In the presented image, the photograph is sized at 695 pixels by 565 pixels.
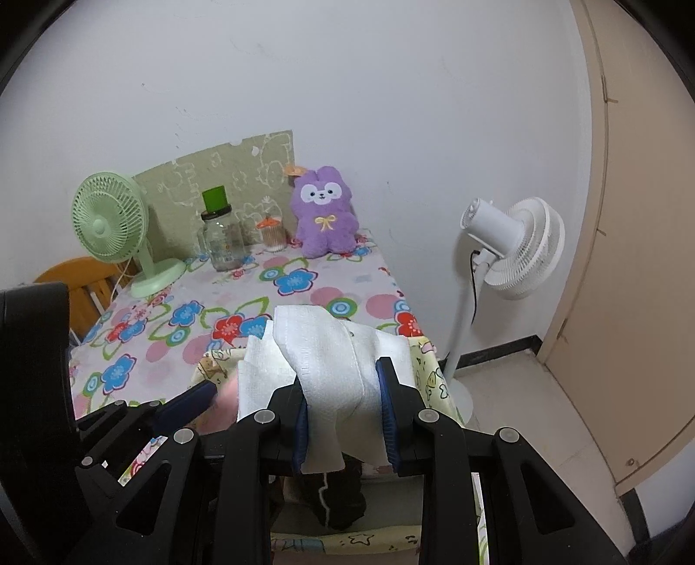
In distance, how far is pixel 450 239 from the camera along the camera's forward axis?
2.490ft

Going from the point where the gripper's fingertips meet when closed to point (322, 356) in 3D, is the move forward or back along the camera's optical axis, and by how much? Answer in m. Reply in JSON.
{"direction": "back", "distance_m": 0.026}

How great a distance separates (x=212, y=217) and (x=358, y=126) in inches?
15.86

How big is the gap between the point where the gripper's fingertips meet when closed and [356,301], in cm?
30.0

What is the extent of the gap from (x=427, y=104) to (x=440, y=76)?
10.1cm

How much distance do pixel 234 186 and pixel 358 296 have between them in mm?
445

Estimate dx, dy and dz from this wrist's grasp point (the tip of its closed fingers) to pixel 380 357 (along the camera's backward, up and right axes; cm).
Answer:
(1.0, 0.9, 1.5)

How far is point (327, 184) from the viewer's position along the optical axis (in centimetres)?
56.7

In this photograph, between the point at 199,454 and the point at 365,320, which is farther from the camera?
the point at 365,320

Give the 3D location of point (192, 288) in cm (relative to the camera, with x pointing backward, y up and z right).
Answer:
(-52.1, 2.2, -33.8)

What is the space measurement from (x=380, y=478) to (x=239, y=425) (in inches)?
6.60

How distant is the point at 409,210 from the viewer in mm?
696

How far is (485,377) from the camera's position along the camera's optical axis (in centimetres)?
110.4

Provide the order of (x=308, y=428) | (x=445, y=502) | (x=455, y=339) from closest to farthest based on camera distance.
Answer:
(x=445, y=502), (x=308, y=428), (x=455, y=339)

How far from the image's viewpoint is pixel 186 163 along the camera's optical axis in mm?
537

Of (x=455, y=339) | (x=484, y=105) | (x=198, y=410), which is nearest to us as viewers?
(x=198, y=410)

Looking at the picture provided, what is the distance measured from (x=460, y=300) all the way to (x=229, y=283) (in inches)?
29.62

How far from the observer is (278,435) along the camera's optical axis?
0.074 metres

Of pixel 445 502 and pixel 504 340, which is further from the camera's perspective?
pixel 504 340

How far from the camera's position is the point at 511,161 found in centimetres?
62.8

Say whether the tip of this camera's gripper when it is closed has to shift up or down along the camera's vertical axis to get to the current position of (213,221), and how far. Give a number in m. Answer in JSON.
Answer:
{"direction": "up", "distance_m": 0.200}

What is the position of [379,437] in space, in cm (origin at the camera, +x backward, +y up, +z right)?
(-10.8, -6.2, 1.5)

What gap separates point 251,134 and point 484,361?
4.348ft

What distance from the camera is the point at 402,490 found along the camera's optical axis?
0.178 meters

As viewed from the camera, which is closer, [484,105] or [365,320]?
[365,320]

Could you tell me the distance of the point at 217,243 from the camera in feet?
1.737

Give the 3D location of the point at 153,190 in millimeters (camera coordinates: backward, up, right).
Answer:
(-552, 296, -526)
